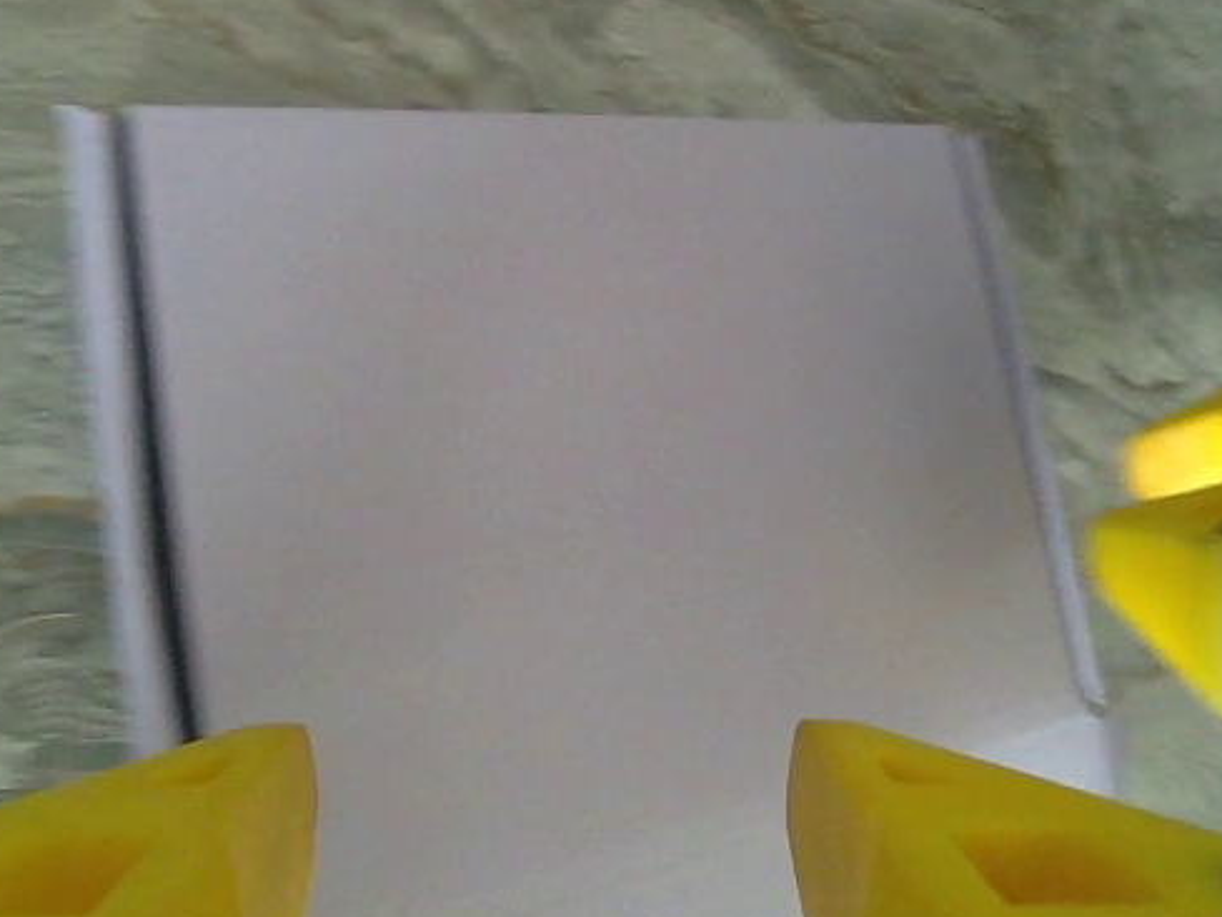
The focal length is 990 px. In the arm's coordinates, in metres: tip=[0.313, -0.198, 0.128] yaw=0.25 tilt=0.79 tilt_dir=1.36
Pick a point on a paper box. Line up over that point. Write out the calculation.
Paper box: pixel (574, 484)
Going straight down, the gripper lands at: (314, 715)
Error right in the image ≈ 0.038 m
Error up in the image ≈ 0.042 m
Image right, in the arm's axes = (cos(yaw), sin(yaw)) = (cos(0.25), sin(0.25)) = (0.969, 0.247)
Image up, in the arm's axes = (-sin(yaw), cos(yaw)) = (-0.247, 0.969)
Move = error right · image right + error up · image up = 0.038 · (0.969, 0.247) + 0.042 · (-0.247, 0.969) = (0.026, 0.050) m
New position = tip + move = (0.313, -0.198) + (0.026, 0.050) = (0.339, -0.148) m
Length of the move = √(0.026² + 0.050²) = 0.056 m
Lined up before the move (within 0.02 m)? 0.056 ≥ 0.02, so no
